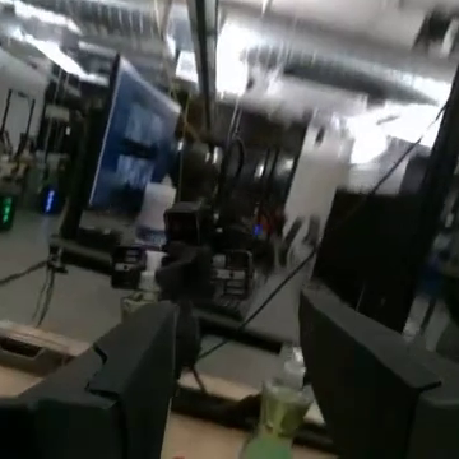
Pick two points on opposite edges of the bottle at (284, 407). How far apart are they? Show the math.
Real size ≈ 5.6 cm
Opposite edges: (262, 400), (305, 415)
Apparent size = √((305 − 262)² + (415 − 400)²) = 46 px
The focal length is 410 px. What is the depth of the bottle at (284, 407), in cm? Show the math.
Depth = focal length × real size / apparent size = 410 × 5.6 / 46 = 49.9 cm
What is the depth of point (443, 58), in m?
3.983
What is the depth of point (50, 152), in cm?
536.6
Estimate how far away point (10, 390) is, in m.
0.677
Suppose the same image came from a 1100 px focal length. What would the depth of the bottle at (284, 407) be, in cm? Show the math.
Depth = focal length × real size / apparent size = 1100 × 5.6 / 46 = 133.9 cm
